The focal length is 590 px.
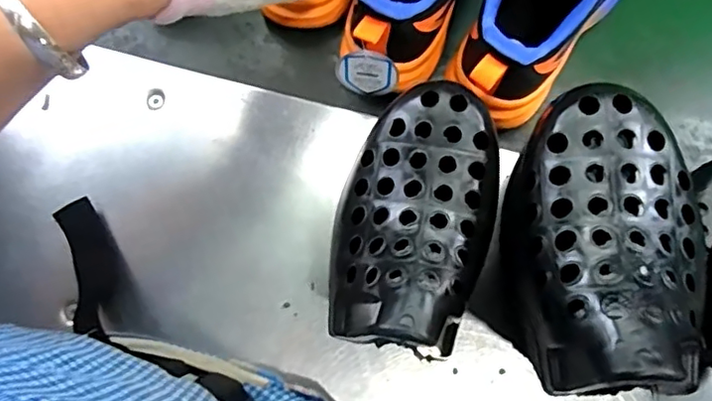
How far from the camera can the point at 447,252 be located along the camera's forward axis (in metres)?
0.288

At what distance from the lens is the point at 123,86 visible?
1.554 feet

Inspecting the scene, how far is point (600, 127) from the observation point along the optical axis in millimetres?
275

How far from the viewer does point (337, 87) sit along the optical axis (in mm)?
490

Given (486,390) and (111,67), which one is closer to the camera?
(486,390)

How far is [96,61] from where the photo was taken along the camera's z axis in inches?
18.93

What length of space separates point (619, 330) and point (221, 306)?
287 mm

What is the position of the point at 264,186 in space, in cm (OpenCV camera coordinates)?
(-7.3, -1.1, 46.5)

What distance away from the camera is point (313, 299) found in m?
0.437

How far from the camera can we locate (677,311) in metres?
0.248

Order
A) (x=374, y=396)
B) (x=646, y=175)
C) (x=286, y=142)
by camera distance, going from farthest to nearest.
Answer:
(x=286, y=142)
(x=374, y=396)
(x=646, y=175)

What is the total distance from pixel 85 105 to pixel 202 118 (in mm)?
94

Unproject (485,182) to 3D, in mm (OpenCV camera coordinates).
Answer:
(68, -10, 306)

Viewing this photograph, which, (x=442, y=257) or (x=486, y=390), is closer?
(x=442, y=257)

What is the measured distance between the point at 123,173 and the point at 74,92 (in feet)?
0.253

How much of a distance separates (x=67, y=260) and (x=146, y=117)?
0.422 feet

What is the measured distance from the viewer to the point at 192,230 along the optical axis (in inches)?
18.00

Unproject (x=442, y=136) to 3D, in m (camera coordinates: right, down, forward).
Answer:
(0.045, -0.033, 0.306)

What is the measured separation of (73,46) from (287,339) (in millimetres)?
243

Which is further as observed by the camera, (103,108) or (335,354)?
(103,108)

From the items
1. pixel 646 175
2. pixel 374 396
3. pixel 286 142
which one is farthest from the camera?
pixel 286 142

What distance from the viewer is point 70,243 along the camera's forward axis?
44.2 cm

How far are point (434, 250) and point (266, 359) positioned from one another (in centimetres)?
19.7
